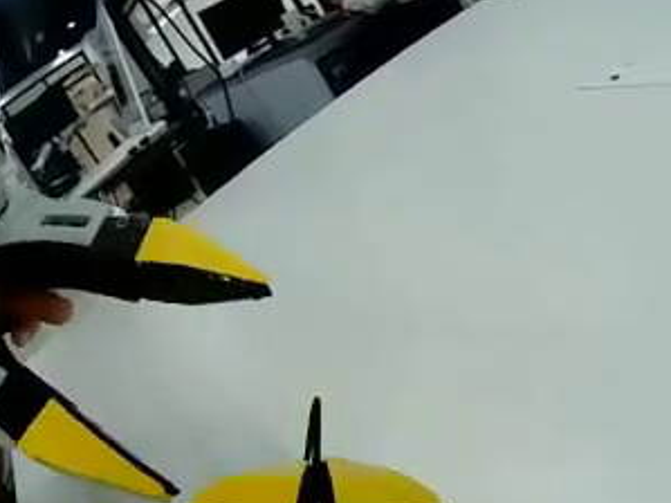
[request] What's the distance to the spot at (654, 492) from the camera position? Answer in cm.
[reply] 11.8 cm
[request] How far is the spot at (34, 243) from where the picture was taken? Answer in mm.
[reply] 158 mm
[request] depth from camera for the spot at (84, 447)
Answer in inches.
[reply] 5.5 in
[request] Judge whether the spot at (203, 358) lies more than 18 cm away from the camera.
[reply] yes
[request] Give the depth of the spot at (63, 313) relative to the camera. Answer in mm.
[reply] 204 mm
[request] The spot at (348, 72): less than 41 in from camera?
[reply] no
